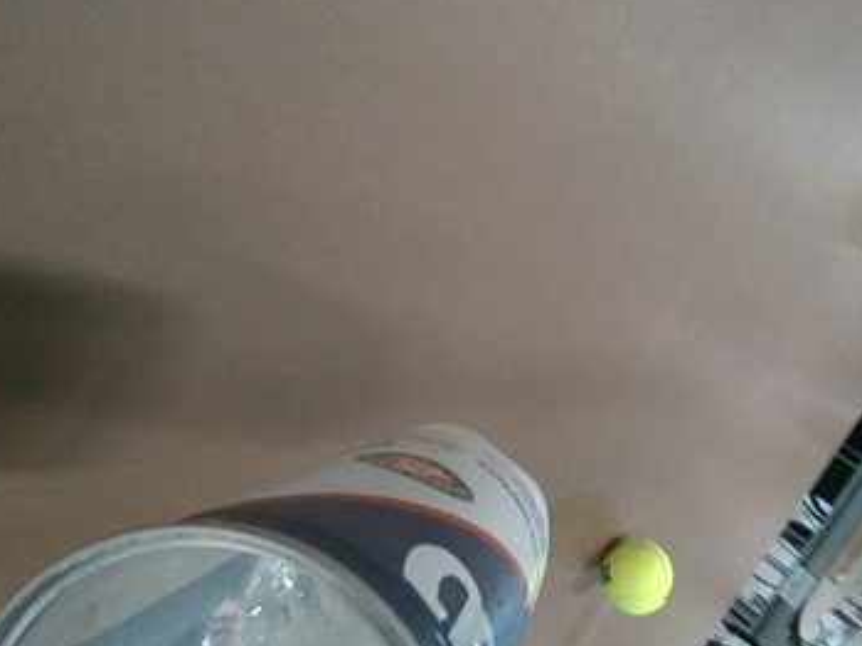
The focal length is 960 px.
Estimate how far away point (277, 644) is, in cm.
20.9
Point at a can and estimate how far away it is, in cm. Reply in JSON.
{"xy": [257, 637], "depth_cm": 20.8}
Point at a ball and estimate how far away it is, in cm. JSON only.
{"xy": [641, 575], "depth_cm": 86.6}
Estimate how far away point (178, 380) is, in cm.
37.8
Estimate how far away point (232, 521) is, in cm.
15.7
